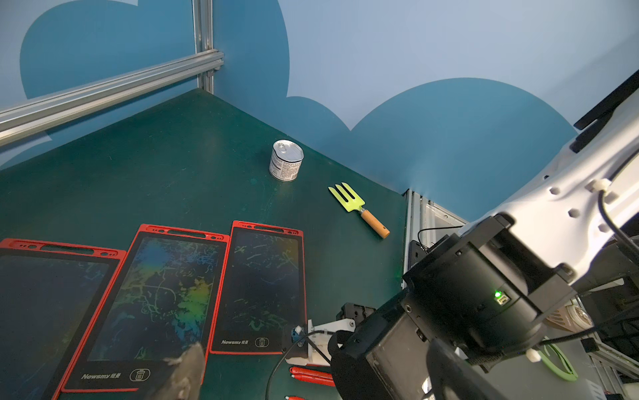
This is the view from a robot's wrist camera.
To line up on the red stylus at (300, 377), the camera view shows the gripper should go down.
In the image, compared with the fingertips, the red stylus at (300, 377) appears lower.
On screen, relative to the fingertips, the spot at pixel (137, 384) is lower.
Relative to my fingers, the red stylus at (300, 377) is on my left.
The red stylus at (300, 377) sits 32.1 cm from the camera.
